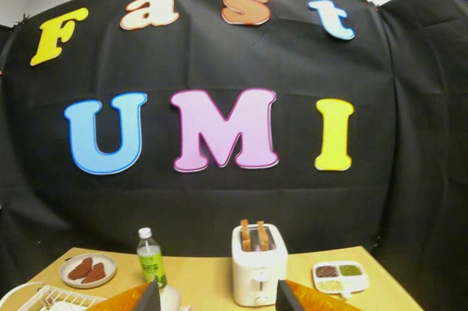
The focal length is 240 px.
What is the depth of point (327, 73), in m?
0.721
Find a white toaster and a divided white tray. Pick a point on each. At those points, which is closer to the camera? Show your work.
White toaster: at (259, 266), depth ≈ 44.9 cm
Divided white tray: at (341, 276), depth ≈ 54.7 cm
Depths: 44.9 < 54.7
Closer to the camera: white toaster
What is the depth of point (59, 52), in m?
0.613
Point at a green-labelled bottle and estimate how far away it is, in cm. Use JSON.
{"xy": [151, 258], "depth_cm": 51.7}
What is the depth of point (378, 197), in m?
0.838
